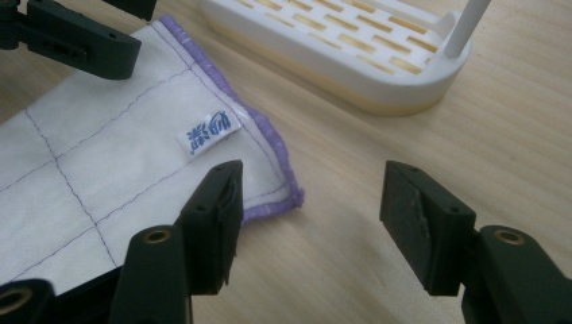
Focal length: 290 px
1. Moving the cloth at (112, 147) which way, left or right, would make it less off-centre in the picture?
right
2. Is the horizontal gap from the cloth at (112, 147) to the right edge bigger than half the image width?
yes
